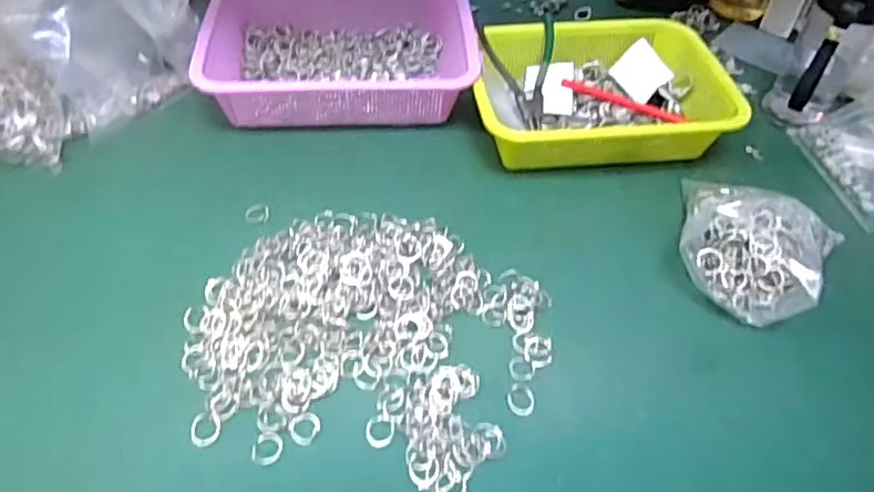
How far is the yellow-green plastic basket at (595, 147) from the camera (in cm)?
72.9
